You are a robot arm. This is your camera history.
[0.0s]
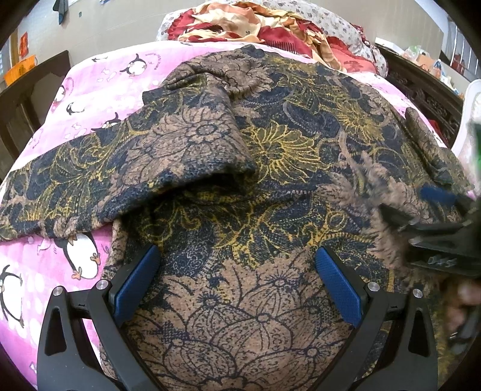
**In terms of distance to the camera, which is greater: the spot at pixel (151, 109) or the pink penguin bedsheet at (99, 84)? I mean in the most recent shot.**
pink penguin bedsheet at (99, 84)

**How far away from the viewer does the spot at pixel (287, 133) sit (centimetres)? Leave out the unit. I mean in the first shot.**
16.9

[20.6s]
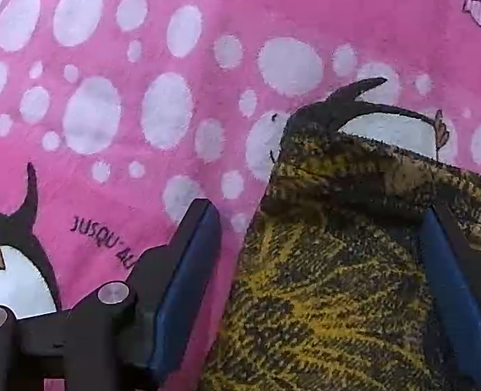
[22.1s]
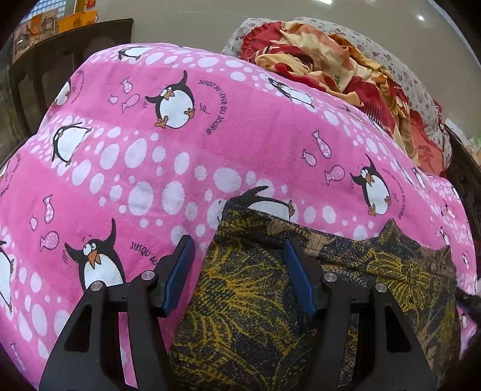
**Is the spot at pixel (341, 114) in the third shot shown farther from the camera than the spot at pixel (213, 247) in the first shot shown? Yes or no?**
yes

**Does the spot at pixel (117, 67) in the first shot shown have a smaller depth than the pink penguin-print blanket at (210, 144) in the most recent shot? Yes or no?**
no

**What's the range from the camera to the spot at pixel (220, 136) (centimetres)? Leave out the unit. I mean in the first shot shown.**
11.2

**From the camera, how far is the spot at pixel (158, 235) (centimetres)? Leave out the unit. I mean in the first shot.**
11.6

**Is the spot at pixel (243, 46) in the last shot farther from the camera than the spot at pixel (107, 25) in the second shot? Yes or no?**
yes

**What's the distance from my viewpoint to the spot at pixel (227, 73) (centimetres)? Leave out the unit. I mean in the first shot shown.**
20.4

